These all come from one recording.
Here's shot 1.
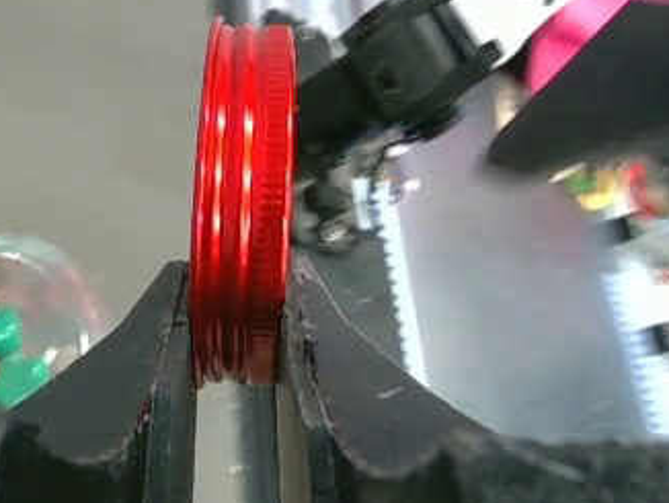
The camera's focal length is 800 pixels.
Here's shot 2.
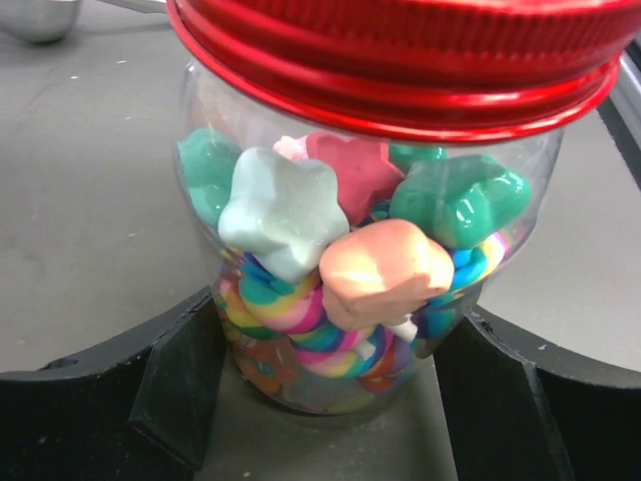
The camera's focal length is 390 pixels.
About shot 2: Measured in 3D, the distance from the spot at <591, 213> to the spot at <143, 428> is 218 mm.
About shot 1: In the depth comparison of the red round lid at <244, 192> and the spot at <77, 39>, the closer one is the red round lid at <244, 192>.
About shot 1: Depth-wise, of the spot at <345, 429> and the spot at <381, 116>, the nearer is the spot at <345, 429>.
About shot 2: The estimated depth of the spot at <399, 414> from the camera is 135 mm.
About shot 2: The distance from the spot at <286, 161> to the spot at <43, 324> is 133 mm.
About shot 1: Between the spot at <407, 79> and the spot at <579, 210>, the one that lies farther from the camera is the spot at <579, 210>.
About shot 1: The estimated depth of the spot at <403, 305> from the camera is 600 mm.
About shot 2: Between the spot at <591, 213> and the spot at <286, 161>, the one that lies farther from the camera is the spot at <591, 213>.
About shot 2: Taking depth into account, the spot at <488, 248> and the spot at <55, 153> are 206 mm apart.
